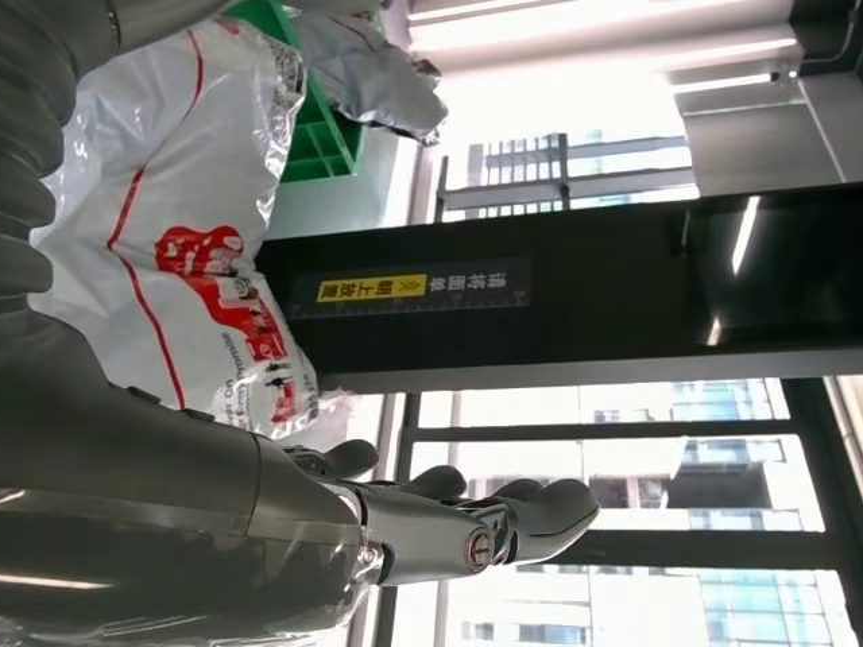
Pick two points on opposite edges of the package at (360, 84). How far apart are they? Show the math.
Real size ≈ 9.9 cm
Edge pixels: (338, 111), (394, 46)
Size in the image = sqrt((394 - 338)^2 + (111 - 46)^2) = 86 px
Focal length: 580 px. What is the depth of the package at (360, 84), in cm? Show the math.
Depth = focal length * real size / size in the image = 580 * 9.9 / 86 = 66.8 cm
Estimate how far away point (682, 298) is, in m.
0.413
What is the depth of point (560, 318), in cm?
42.9
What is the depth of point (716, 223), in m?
0.441
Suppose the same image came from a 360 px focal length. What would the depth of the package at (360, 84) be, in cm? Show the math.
Depth = focal length * real size / size in the image = 360 * 9.9 / 86 = 41.4 cm
